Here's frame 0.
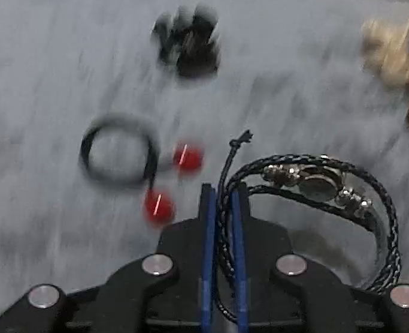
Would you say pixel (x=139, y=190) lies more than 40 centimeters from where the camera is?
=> no
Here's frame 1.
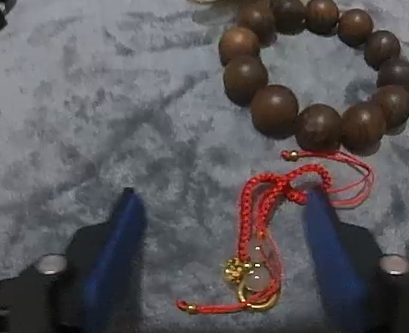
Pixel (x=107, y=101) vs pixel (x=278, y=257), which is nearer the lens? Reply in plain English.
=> Pixel (x=278, y=257) is closest.
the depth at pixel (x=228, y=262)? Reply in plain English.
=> The depth is 12.0 centimeters.
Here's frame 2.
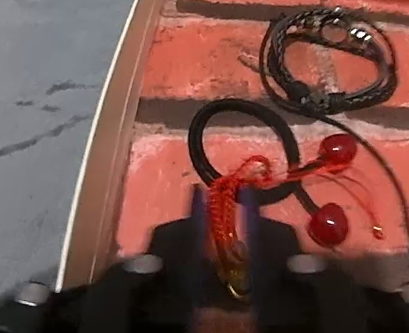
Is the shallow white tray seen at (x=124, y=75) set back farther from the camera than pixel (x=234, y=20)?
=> no
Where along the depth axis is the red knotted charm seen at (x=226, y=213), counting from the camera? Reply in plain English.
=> 13.3 centimeters, roughly.
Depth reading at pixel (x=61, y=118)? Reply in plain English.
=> It's roughly 17.4 centimeters from the lens.
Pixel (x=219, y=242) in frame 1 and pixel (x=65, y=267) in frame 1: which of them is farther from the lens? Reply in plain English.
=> I'd go with pixel (x=219, y=242) in frame 1.
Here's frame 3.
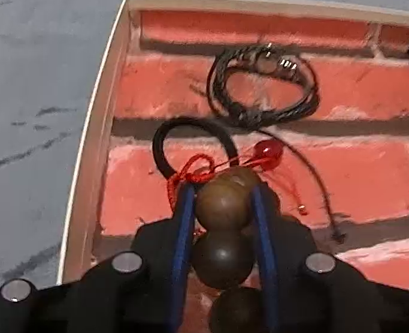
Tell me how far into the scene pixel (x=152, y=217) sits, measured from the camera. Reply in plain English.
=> The depth is 18.7 centimeters.
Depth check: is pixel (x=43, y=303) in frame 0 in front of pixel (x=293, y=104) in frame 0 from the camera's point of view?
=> yes
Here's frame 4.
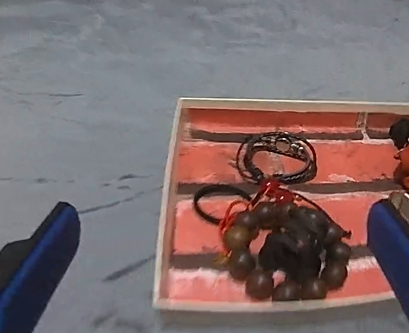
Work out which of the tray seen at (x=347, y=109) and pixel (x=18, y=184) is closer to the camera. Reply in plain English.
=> pixel (x=18, y=184)
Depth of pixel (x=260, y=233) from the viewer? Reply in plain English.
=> It's roughly 28.7 centimeters from the lens.
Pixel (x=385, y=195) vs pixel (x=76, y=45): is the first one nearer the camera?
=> yes
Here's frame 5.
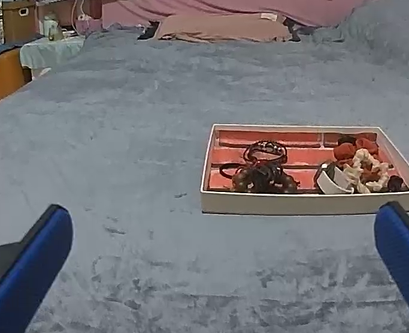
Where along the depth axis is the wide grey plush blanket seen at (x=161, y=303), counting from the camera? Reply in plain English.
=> About 36.6 centimeters.
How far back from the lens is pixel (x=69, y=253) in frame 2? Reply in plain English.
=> About 10.6 centimeters from the camera.
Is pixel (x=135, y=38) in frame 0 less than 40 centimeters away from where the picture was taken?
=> yes
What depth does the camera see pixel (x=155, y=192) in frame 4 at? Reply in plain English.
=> Somewhere near 32.7 centimeters.
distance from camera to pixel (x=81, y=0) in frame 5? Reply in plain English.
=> Somewhere near 192.2 centimeters.
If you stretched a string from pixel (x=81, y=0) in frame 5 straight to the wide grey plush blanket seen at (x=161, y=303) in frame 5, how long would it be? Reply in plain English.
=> About 202.0 centimeters apart.
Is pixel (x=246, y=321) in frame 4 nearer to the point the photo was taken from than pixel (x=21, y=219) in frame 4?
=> yes
